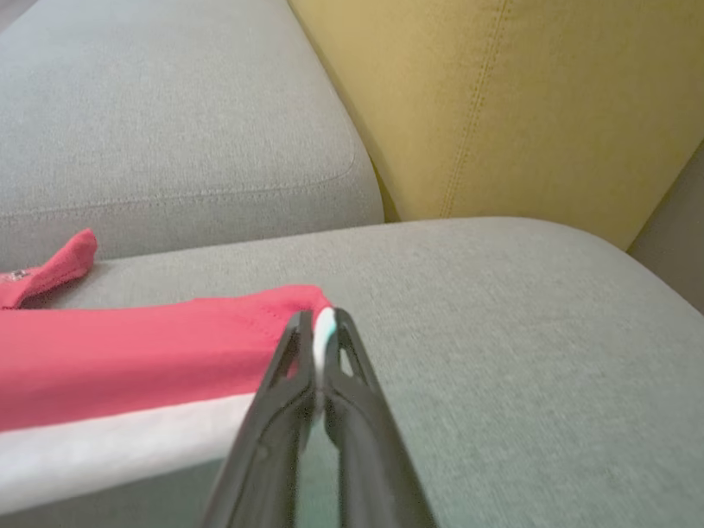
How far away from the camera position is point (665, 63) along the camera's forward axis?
383 millimetres

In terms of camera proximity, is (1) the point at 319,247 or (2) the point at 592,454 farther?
(1) the point at 319,247

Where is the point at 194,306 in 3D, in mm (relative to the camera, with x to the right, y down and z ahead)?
(-82, 22, 214)

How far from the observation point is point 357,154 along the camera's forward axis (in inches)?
18.56

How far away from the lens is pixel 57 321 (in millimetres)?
195

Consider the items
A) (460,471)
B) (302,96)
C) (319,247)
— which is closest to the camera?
(460,471)

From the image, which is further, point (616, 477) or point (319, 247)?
point (319, 247)

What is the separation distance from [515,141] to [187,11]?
61.8 centimetres

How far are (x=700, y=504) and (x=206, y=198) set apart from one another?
39.3cm

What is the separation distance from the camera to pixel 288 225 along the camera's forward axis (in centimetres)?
42.0

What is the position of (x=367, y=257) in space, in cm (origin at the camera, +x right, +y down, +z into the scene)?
(1.0, -0.4, 29.4)

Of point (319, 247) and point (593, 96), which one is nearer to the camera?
point (319, 247)

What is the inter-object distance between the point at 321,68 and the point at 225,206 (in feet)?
1.098

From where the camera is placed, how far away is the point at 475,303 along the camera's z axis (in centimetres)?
26.3

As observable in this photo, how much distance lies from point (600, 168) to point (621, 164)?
0.081 ft

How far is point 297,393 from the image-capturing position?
0.077 metres

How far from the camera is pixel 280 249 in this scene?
304 mm

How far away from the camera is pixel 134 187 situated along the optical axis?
0.384m

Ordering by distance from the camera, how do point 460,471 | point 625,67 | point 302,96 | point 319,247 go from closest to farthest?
1. point 460,471
2. point 319,247
3. point 625,67
4. point 302,96

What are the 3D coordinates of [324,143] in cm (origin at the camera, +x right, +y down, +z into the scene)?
(-3.0, -12.8, 45.9)

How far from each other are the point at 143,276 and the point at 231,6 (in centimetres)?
70.2

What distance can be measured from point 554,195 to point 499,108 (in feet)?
0.407

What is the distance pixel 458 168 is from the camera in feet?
1.426
